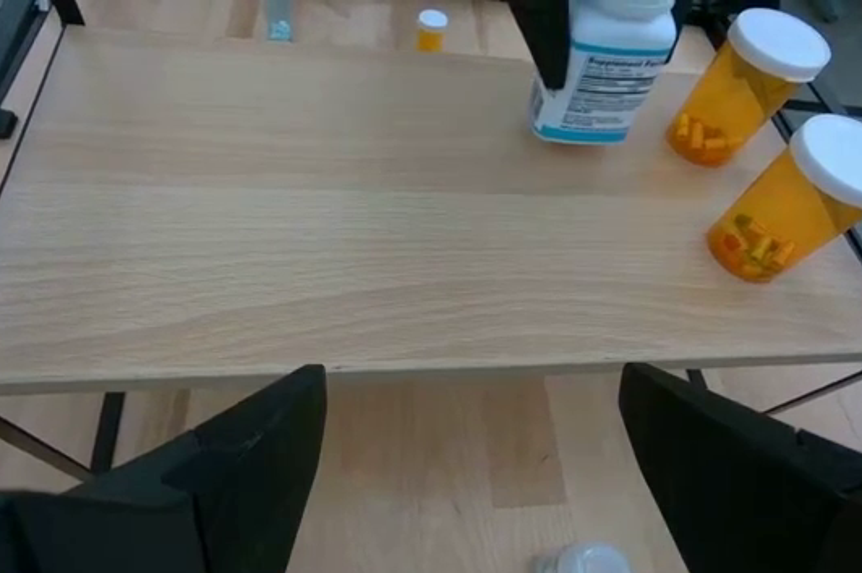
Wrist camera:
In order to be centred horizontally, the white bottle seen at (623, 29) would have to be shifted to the left.
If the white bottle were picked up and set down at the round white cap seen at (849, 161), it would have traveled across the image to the right.
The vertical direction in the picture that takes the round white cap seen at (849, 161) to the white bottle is up.
